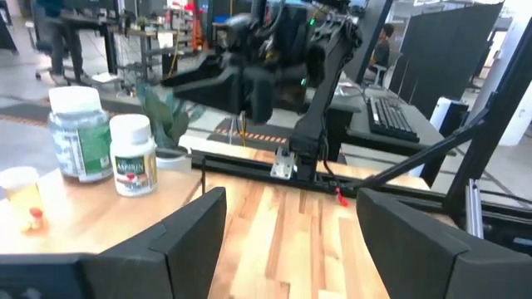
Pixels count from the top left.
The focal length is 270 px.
To keep away from the small yellow vial, should the gripper head left or head right? Return JSON.
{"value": "right"}
Tell me the move, in the camera's own directions (left/right, up/down, forward/back), that brings the cap at (72,99) to where the small yellow vial at (19,178) is. (Unit: inches) Positive means left and down and forward. Return JSON.
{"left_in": 0.3, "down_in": 3.3, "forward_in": -2.2}
